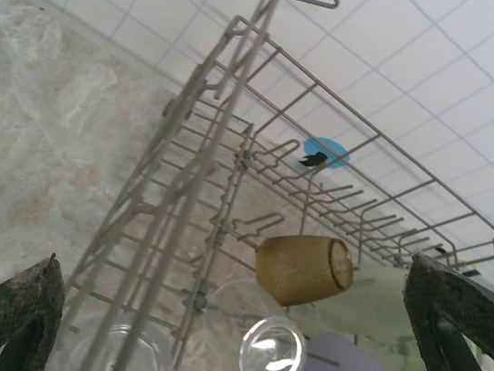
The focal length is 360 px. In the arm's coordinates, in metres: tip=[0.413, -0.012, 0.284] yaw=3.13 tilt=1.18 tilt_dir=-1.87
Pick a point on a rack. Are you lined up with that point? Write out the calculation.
Rack: at (210, 188)
Where the gripper would land if it went straight down: (151, 312)
Error right in the image ≈ 0.149 m
Error up in the image ≈ 0.202 m
Image right, in the arm's axes = (cos(yaw), sin(yaw)) = (cos(3.13), sin(3.13)) = (-1.000, 0.012)
Image up, in the arm's axes = (-sin(yaw), cos(yaw)) = (-0.012, -1.000)
Move = error right × image right + error up × image up = 0.149 × (-1.000, 0.012) + 0.202 × (-0.012, -1.000) = (-0.151, -0.200) m
New position = tip + move = (0.413, -0.012) + (-0.151, -0.200) = (0.262, -0.212) m
Length of the move = √((-0.151)² + (-0.200)²) = 0.251 m
Lined up (within 0.02 m)? 0.251 ≥ 0.02, so no
